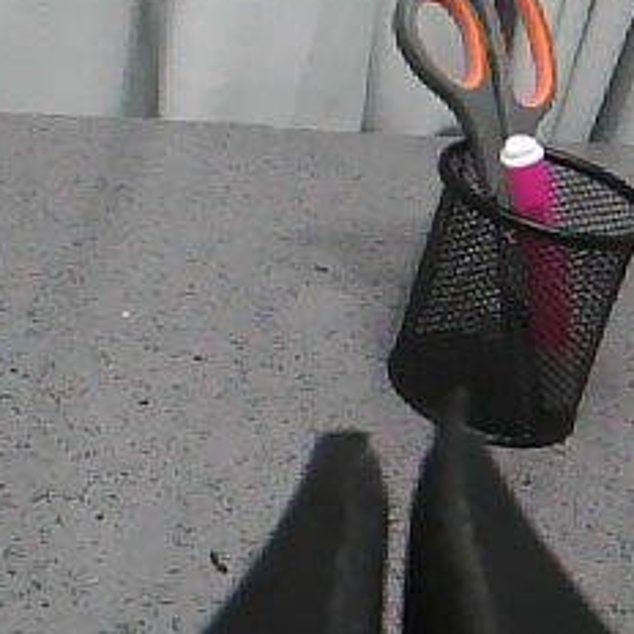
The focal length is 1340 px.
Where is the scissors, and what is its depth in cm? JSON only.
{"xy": [479, 97], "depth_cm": 52.7}
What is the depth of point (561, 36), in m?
0.87
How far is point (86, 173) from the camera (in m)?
0.65
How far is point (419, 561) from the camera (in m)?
0.10
